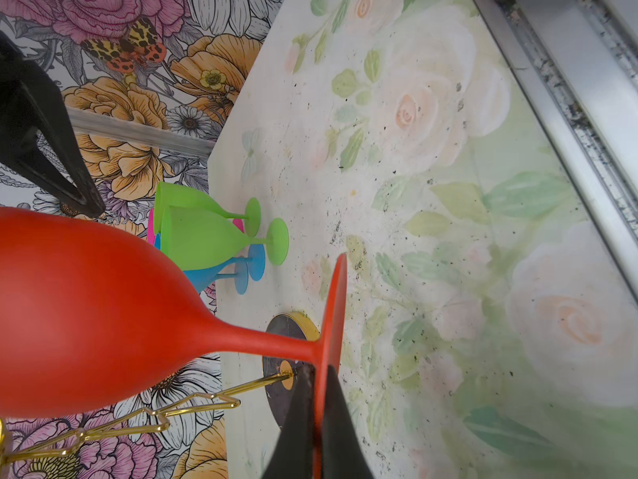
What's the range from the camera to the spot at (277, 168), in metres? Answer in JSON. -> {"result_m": 0.463}
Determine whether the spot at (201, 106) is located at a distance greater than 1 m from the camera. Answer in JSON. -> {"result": false}
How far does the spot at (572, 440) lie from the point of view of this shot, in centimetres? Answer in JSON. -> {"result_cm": 16.5}
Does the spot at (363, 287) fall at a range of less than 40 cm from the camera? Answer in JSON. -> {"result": true}
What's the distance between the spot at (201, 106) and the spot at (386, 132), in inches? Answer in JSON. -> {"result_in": 25.3}
